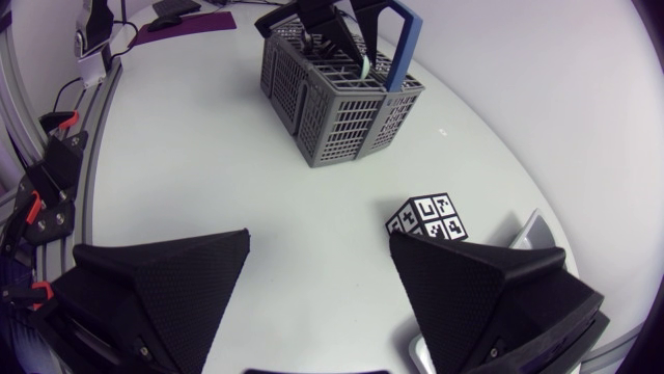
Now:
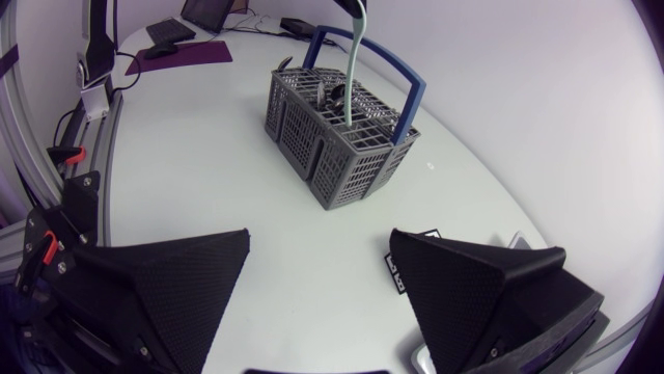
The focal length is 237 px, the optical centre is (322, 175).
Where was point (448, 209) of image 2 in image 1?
[458, 177]
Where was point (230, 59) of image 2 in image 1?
[234, 27]
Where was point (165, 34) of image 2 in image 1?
[170, 9]
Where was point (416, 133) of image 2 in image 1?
[419, 86]
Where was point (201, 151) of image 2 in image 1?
[190, 108]
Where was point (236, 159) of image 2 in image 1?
[224, 115]
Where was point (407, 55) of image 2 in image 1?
hidden
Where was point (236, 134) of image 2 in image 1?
[228, 92]
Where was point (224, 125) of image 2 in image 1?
[217, 84]
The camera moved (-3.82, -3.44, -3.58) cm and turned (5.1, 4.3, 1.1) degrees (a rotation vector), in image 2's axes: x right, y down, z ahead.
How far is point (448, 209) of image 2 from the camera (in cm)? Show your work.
Match in image 1: (458, 177)
Lens distortion: too large to triangulate
Depth by eye ≈ 41.8 cm
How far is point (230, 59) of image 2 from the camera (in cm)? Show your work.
Match in image 1: (234, 27)
Lens distortion: too large to triangulate
Depth by eye ≈ 63.2 cm
